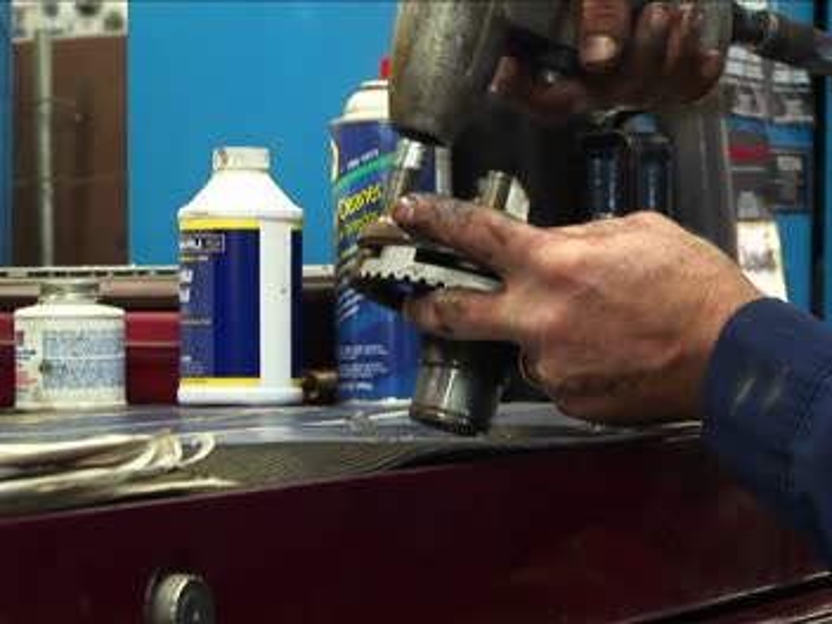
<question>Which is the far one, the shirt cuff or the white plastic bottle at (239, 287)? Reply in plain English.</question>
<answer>Probably the white plastic bottle.</answer>
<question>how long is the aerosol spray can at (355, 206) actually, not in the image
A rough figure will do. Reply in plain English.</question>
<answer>0.2 metres end to end.</answer>
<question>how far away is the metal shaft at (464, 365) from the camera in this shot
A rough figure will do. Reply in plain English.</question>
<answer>Roughly 1.3 metres from the viewpoint.</answer>
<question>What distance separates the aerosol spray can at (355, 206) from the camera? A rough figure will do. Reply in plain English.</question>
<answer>It's about 1.6 metres away.</answer>
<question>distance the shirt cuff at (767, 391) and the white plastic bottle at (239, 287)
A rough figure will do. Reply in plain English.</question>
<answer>0.4 metres or so.</answer>
